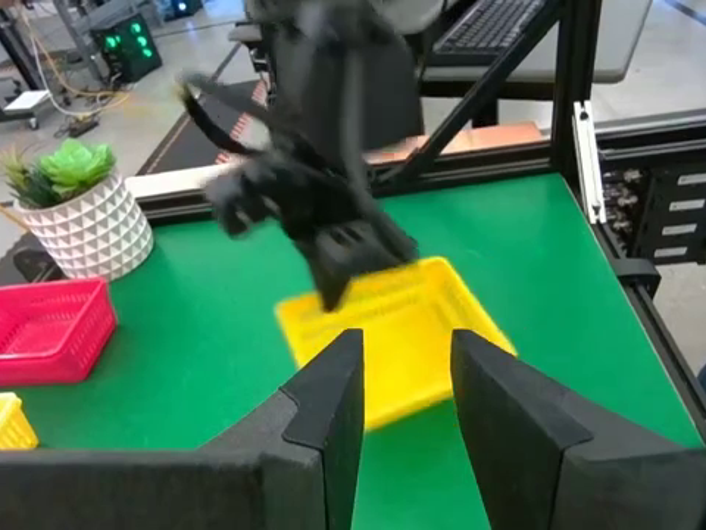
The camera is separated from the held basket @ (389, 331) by 43.4 cm.
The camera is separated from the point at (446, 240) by 58.6 cm.
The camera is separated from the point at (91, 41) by 410.8 cm.
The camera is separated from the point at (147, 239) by 68.6 cm.
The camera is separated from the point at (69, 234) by 59.8 cm.
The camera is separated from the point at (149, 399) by 48.5 cm.
